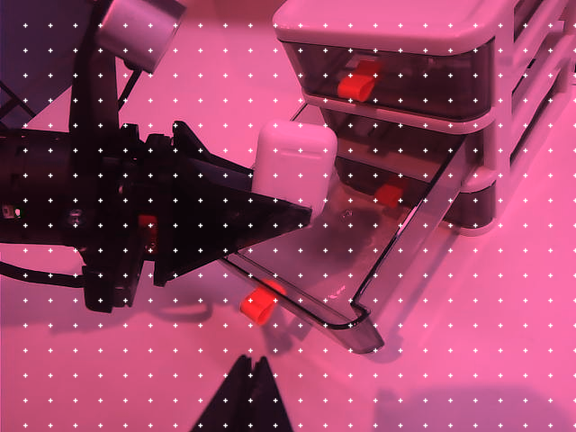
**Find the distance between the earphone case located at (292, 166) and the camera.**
0.214 m

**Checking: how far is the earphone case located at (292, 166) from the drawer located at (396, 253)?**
0.069 m

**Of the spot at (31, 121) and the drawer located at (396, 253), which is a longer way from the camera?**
the spot at (31, 121)

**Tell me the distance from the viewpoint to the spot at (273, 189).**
0.218 m

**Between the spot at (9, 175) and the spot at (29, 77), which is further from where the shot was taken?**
the spot at (29, 77)

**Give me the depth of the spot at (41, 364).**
0.365 m

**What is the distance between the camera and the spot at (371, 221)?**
0.329 m

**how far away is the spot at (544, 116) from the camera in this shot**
0.311 m

